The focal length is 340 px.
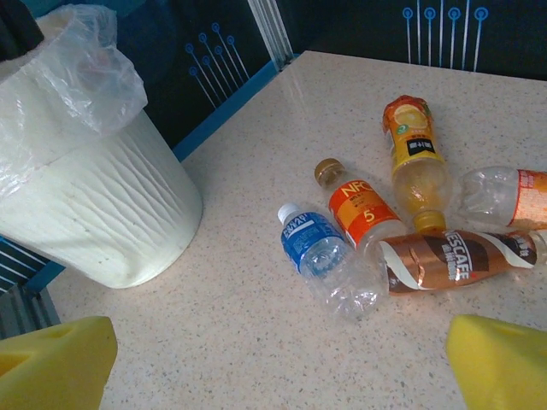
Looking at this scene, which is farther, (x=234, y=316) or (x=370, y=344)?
(x=234, y=316)

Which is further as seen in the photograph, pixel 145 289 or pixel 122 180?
pixel 145 289

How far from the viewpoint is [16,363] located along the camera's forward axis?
0.225 feet

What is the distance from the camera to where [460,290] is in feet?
1.093

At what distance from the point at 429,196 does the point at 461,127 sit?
0.557ft

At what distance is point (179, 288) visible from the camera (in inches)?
18.23

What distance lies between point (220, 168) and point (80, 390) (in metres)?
0.532

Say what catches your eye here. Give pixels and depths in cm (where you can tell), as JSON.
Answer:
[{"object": "orange-labelled bottle", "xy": [359, 209], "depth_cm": 36.1}, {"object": "blue-labelled bottle", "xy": [312, 248], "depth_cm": 35.2}, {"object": "clear bottle", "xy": [504, 192]}, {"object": "yellow bottle", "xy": [414, 149], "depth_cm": 38.3}, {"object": "desk", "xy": [257, 171], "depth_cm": 55.5}, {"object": "brown-labelled bottle", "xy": [453, 260], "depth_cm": 29.8}]

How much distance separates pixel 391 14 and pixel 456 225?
0.383m

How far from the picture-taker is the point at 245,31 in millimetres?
725

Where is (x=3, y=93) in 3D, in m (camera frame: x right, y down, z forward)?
(-0.225, -0.096, 0.275)

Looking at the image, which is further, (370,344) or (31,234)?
(31,234)

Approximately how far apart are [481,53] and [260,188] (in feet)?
1.272

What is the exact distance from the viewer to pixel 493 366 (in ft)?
0.248

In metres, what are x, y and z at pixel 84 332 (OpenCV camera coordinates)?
(-0.046, 0.030, 0.080)

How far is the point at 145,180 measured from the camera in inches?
16.34

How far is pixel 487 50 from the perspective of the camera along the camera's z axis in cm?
48.4

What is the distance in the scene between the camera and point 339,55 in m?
0.687
